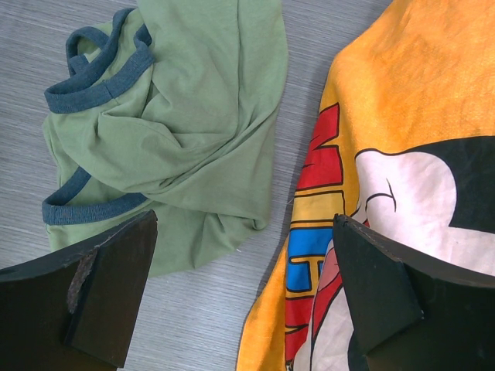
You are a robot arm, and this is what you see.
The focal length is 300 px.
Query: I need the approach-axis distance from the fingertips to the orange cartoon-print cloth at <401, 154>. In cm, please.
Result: 6.9 cm
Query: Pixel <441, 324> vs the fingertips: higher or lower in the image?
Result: lower
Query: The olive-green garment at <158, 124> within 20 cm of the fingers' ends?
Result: yes
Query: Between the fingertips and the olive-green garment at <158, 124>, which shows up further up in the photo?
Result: the olive-green garment at <158, 124>
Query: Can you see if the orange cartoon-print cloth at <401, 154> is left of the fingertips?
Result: no
